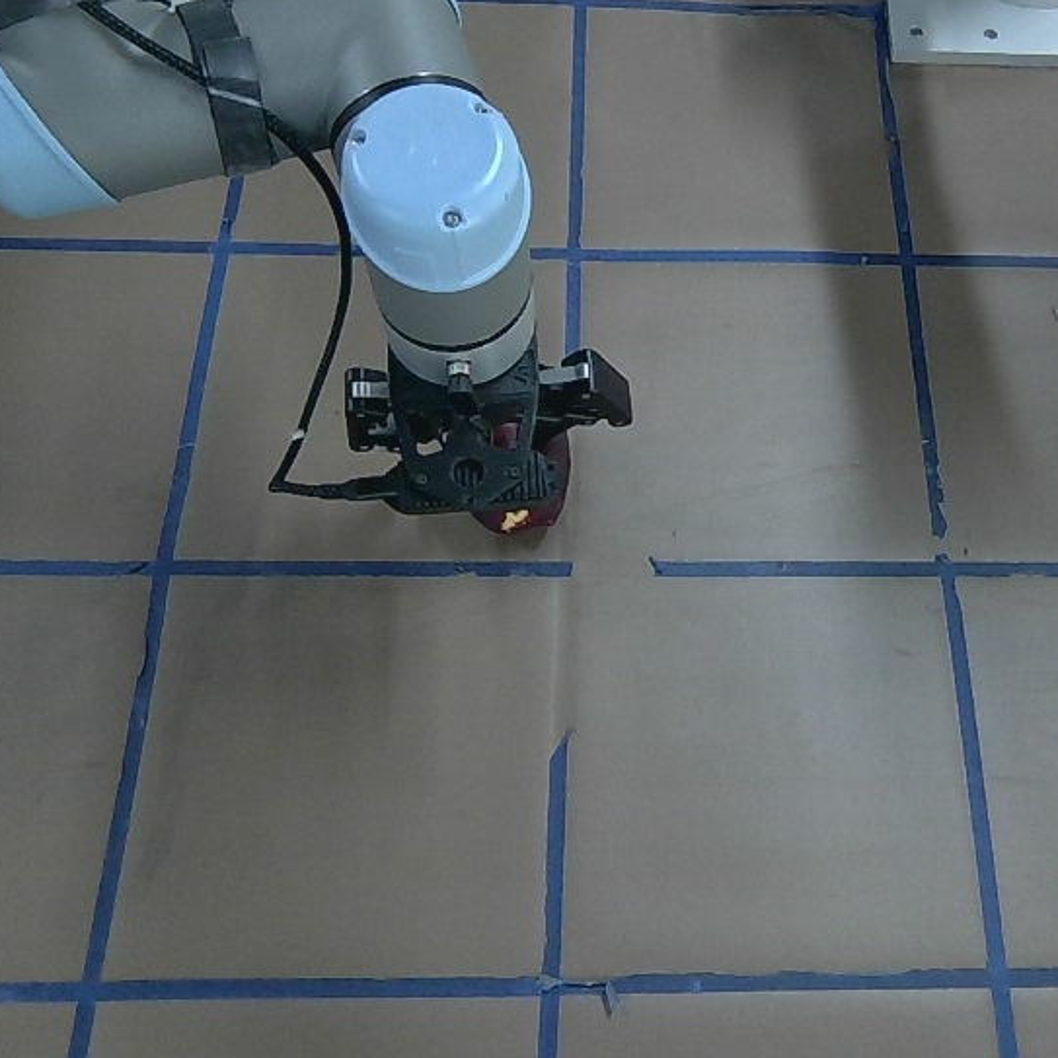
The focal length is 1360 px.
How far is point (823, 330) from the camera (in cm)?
94.5
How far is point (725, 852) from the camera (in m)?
0.771
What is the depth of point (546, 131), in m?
1.025
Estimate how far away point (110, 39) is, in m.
0.583
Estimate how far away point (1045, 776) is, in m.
0.802
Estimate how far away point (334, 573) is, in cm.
84.5
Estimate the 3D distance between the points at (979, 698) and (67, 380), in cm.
62.5
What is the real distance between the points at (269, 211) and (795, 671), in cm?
49.7
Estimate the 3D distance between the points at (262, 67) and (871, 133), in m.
0.553
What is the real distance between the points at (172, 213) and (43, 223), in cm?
8.7
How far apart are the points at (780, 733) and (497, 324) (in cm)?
32.5
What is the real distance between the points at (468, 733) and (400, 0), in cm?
42.1
